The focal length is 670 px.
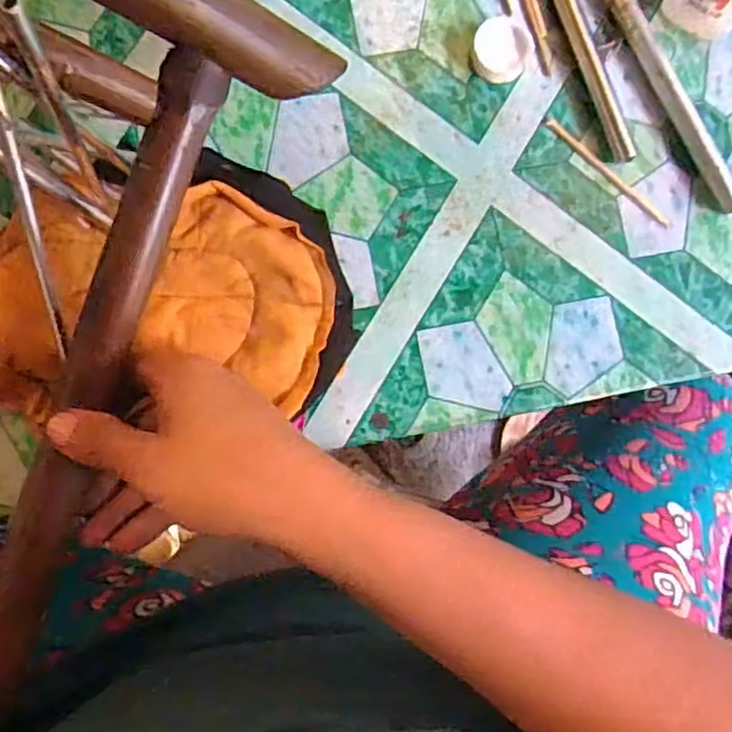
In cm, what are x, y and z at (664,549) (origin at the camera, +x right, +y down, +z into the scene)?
(19.6, 12.0, 44.9)

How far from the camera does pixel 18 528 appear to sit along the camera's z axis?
298 millimetres

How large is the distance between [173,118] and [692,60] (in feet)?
0.971

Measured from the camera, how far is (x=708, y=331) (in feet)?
1.201

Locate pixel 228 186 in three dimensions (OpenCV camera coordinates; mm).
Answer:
(-68, -89, 330)

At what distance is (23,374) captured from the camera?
12.36 inches

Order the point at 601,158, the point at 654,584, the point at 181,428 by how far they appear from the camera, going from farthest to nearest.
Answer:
the point at 654,584 > the point at 601,158 > the point at 181,428

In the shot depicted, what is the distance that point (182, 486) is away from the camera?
25.3cm

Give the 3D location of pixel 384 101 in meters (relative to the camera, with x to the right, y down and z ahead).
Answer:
(0.010, -0.143, 0.362)

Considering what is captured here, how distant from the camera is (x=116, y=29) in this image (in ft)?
1.153

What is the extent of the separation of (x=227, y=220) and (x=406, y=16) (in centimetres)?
15.4

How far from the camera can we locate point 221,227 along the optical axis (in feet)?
1.091

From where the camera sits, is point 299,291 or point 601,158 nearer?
point 299,291

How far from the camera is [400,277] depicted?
1.170 ft

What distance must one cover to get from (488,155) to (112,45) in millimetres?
209

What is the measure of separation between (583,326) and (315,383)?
14.8cm

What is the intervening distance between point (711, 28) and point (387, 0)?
7.05 inches

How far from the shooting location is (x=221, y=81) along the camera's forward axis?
0.911 ft

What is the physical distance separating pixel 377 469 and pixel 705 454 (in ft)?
1.683

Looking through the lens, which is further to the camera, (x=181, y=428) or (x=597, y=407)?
(x=597, y=407)

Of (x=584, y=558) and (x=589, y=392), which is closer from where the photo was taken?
(x=589, y=392)

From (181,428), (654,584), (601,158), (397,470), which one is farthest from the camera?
(397,470)

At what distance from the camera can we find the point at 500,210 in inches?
14.35
